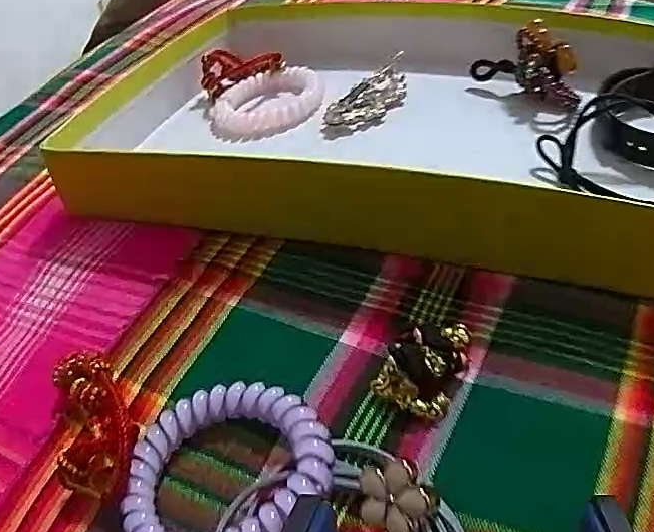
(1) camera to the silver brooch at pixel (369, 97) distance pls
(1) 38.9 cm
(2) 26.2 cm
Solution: (2) 26.2 cm
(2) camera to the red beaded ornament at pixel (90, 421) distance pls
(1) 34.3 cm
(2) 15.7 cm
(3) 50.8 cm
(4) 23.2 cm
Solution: (2) 15.7 cm
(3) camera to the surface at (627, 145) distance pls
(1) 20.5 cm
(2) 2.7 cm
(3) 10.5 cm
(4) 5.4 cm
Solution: (1) 20.5 cm
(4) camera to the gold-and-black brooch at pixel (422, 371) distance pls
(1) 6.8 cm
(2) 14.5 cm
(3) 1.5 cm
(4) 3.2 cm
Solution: (2) 14.5 cm
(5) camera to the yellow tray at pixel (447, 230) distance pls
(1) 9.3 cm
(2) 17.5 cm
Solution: (2) 17.5 cm
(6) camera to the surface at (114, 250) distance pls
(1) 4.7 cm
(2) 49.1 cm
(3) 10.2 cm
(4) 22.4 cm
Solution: (4) 22.4 cm
